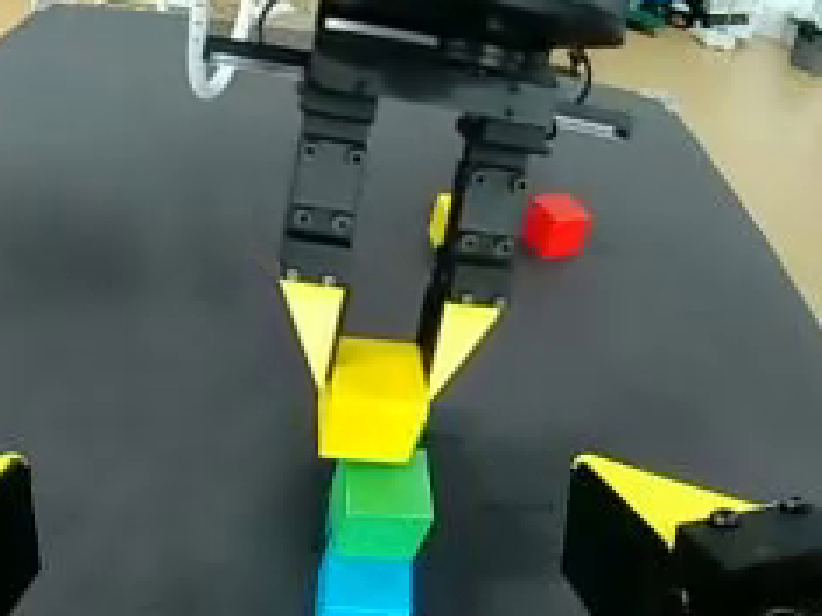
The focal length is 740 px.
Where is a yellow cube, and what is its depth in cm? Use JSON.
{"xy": [379, 383], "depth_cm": 23.5}
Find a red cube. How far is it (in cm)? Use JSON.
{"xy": [557, 225], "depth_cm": 45.5}
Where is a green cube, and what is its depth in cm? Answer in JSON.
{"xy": [379, 505], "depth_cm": 22.8}
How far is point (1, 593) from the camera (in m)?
0.091
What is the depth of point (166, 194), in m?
0.466
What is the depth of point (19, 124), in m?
0.513
